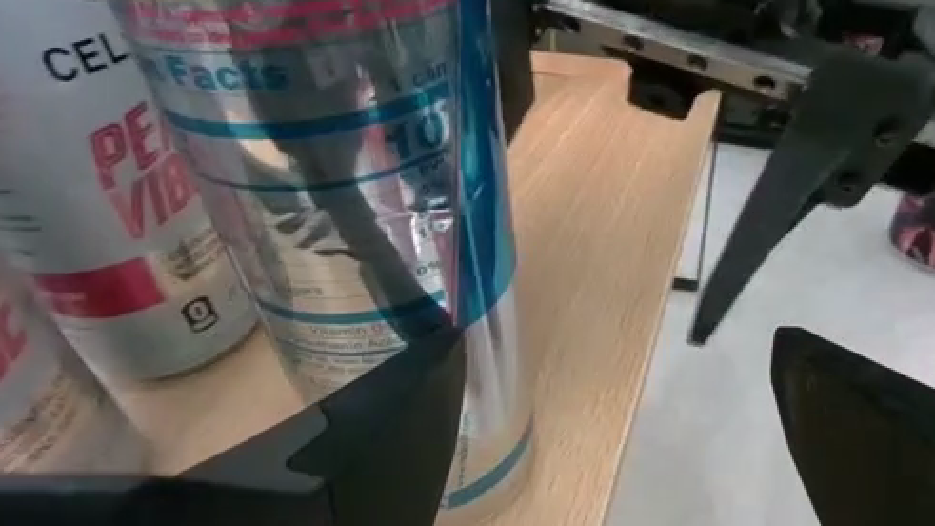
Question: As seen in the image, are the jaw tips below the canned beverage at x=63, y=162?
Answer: Yes.

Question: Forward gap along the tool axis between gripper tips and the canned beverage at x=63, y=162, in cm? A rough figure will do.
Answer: It's 4 cm.

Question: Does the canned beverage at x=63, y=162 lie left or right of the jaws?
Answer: Hmm, left.

